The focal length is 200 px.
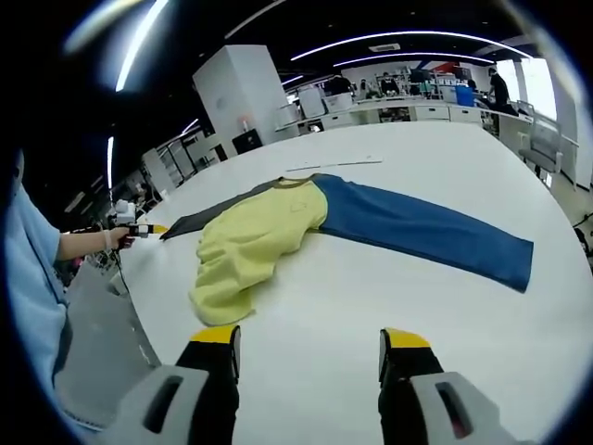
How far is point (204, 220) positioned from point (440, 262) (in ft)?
1.835

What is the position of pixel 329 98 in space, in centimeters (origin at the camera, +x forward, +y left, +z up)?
(194.4, -28.2, 167.4)

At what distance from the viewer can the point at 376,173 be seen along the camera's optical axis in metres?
0.386

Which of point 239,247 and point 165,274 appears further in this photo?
point 165,274

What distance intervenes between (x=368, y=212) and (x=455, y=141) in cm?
47.2

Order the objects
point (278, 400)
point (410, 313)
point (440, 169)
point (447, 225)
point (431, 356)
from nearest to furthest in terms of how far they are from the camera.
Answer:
point (431, 356) < point (278, 400) < point (410, 313) < point (447, 225) < point (440, 169)

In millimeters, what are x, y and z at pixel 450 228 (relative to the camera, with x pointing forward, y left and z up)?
(203, -187, 10)

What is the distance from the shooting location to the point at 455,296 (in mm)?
141

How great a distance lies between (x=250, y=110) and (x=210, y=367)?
304.3cm

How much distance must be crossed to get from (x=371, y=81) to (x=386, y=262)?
6644 mm

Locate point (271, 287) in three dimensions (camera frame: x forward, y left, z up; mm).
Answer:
(234, 42, -64)

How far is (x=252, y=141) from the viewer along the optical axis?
8.173ft

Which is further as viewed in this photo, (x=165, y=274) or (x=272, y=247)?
(x=165, y=274)

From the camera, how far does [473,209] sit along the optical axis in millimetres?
208

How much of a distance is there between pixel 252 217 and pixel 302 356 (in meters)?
0.291

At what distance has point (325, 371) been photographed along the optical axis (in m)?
0.137

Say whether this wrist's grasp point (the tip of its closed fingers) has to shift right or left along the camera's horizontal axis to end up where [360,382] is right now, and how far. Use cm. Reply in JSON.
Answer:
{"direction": "right", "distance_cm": 3.2}

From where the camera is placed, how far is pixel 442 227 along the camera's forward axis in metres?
0.210

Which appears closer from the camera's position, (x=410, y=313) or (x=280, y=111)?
(x=410, y=313)

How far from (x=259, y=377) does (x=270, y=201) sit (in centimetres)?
35.3

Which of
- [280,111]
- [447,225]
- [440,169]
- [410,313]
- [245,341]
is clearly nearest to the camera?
[410,313]

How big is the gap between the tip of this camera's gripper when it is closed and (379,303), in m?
0.074

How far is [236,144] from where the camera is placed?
2.546 metres

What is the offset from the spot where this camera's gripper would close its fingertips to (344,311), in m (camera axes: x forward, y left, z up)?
(0.051, -0.026, -0.019)

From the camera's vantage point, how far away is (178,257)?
39.2cm

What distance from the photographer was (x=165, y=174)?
4.459m

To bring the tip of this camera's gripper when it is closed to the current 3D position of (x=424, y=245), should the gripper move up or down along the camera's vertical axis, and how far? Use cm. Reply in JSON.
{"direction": "up", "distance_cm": 4.5}
